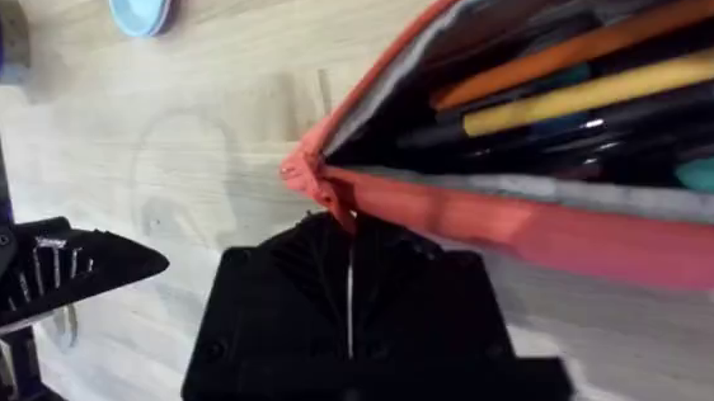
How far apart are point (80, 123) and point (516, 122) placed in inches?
18.81

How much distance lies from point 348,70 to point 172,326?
32.2cm

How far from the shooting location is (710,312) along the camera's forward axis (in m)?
0.20

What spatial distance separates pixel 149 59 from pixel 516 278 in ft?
1.14

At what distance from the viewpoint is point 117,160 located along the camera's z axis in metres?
0.46

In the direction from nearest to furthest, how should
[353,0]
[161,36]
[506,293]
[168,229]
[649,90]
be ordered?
[649,90]
[506,293]
[353,0]
[161,36]
[168,229]

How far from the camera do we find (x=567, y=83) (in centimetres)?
18.4

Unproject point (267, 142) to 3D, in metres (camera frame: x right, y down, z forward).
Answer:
(-0.065, -0.042, 0.333)

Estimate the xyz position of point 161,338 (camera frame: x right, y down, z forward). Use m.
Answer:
(-0.198, 0.140, 0.472)

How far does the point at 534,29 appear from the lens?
0.18m

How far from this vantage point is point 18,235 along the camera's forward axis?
0.20 metres

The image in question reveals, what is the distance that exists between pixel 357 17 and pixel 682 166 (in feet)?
0.60

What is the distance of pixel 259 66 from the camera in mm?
324

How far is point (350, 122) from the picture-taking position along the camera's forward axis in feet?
0.61

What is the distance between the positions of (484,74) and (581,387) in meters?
0.16

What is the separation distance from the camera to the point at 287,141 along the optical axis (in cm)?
32.1

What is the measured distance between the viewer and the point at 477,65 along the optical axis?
19.8 centimetres

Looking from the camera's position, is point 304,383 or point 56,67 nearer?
point 304,383

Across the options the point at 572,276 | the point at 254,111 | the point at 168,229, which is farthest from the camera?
the point at 168,229

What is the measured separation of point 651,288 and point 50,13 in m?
0.59

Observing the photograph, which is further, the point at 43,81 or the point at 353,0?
the point at 43,81

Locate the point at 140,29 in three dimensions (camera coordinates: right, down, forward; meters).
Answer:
(-0.179, -0.141, 0.376)

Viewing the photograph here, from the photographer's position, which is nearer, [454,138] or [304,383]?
[304,383]
